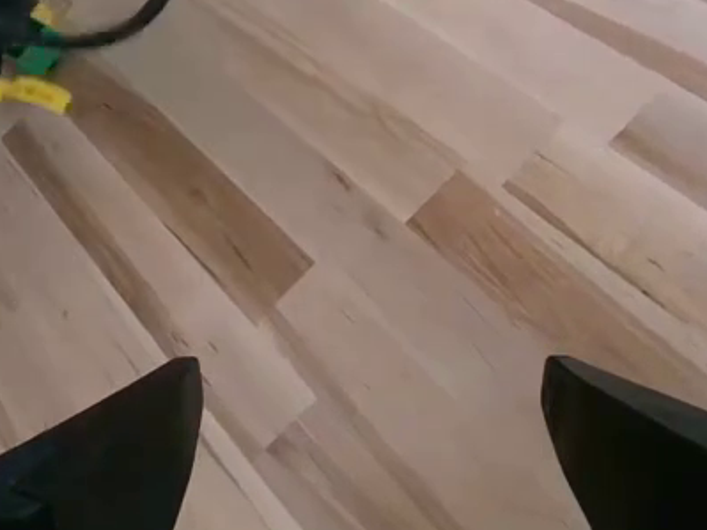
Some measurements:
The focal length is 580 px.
- depth of pixel (x=557, y=397): 4.0 inches.
- pixel (x=429, y=481) camera depth: 9.6 inches.
- pixel (x=528, y=479) camera depth: 9.2 inches.
- shallower of pixel (x=73, y=350) and pixel (x=27, y=80): Pixel (x=73, y=350).
- farther one between pixel (x=376, y=217) and pixel (x=123, y=185): Pixel (x=123, y=185).
